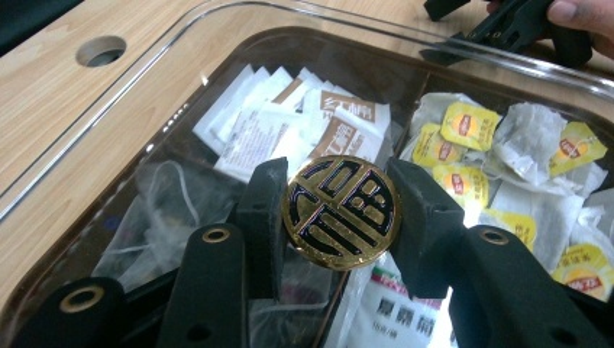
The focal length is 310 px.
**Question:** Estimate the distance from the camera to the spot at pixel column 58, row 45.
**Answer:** About 12.6 inches

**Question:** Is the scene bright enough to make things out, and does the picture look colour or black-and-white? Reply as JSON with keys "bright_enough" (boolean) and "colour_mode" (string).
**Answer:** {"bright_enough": true, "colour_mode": "colour"}

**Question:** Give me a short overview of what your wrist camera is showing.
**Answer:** Your black gripper is holding a round, patterned object over a dark brown compartmented tray on a wooden surface. The tray holds white paper packets, clear plastic wrapping and what look like tea bags with yellow tags. At the top right, part of a person's hand can be seen near another black device.

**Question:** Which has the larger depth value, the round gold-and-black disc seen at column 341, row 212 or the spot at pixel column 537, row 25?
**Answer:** The spot at pixel column 537, row 25

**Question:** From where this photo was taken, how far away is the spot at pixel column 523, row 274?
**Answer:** About 2.3 inches

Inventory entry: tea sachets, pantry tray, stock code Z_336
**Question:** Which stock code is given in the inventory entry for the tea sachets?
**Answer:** The stock code given for the tea sachets is Z_336.

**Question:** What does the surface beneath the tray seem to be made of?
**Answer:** It seems to be made of wood or a wood-look laminate.

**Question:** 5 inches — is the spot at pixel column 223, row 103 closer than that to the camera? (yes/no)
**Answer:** No

